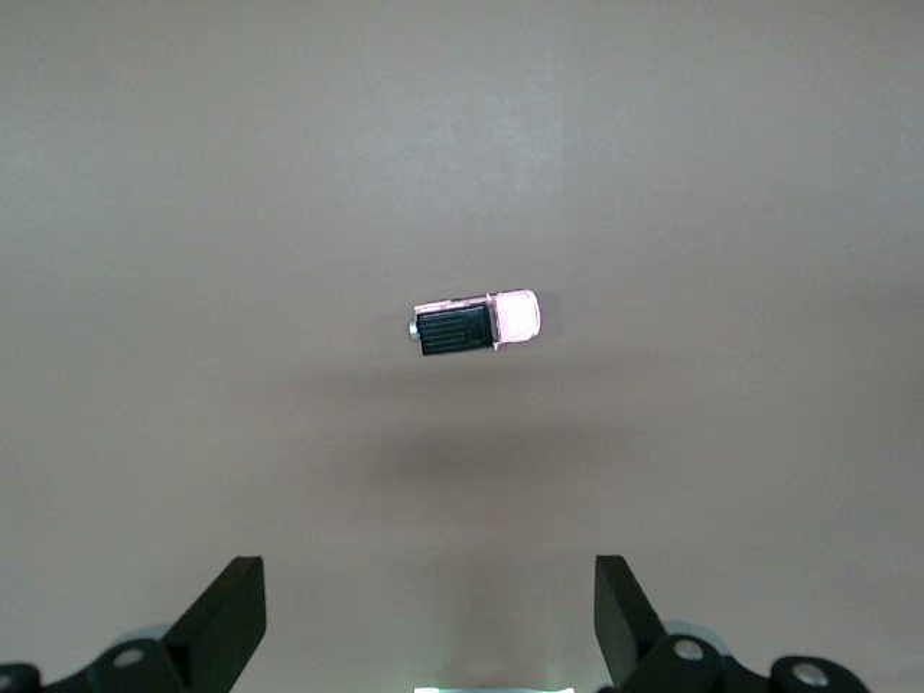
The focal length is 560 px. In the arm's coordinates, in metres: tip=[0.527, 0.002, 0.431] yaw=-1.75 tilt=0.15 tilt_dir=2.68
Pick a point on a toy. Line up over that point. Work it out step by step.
Toy: pixel (477, 325)
Spot straight below the gripper: (473, 321)
Gap right in the picture ≈ 0.004 m
Gap up in the picture ≈ -0.004 m
Picture right, in the arm's axes = (cos(yaw), sin(yaw)) = (cos(-1.75), sin(-1.75)) = (-0.178, -0.984)
Picture up, in the arm's axes = (-sin(yaw), cos(yaw)) = (0.984, -0.178)
Move = gap right * picture right + gap up * picture up = 0.004 * (-0.178, -0.984) + (-0.004) * (0.984, -0.178) = (-0.005, -0.003) m
New position = tip + move = (0.527, 0.002) + (-0.005, -0.003) = (0.522, -0.001) m
Length of the move = sqrt((-0.005)^2 + (-0.003)^2) = 0.006 m
Lined up already (within 0.02 m)? 0.006 < 0.02, so yes
